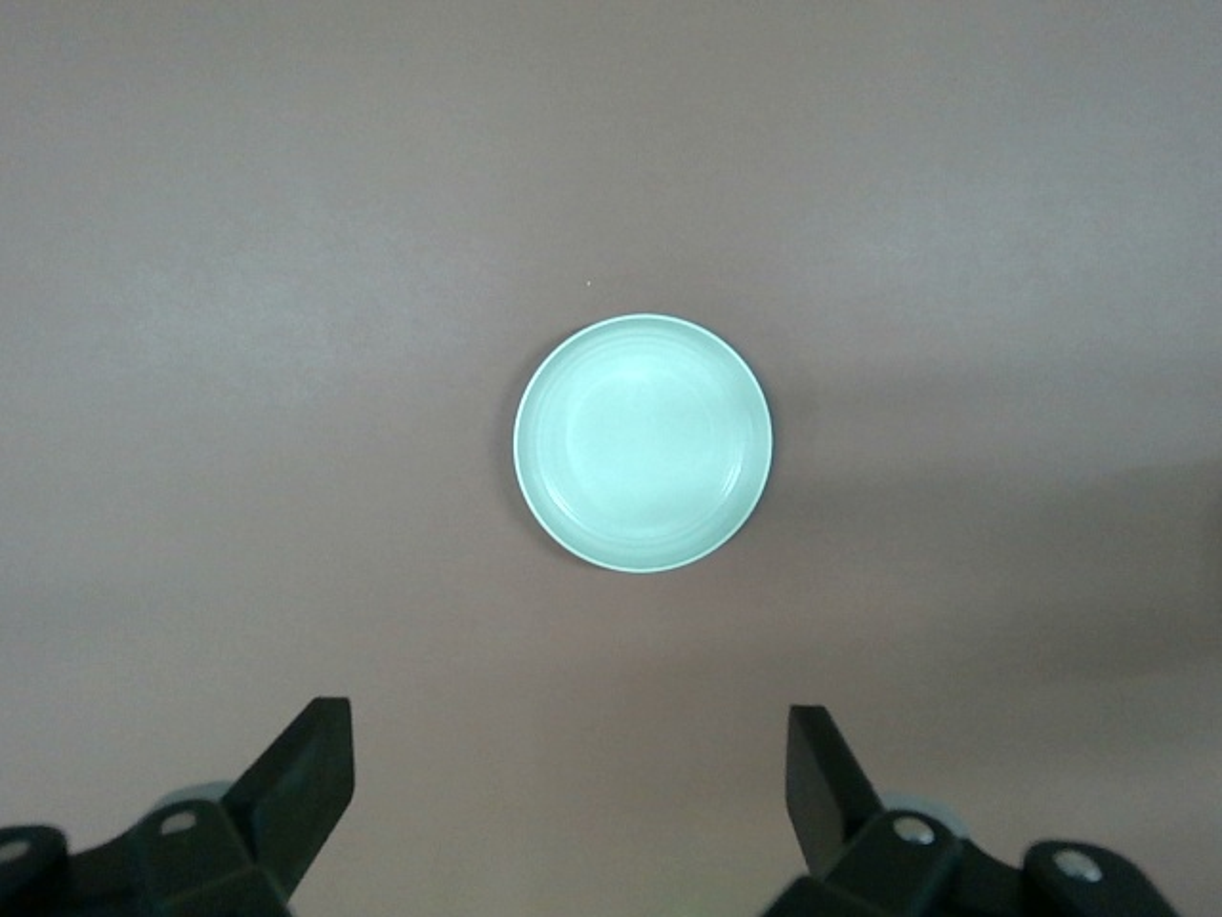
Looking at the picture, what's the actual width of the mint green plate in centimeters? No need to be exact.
18 centimeters
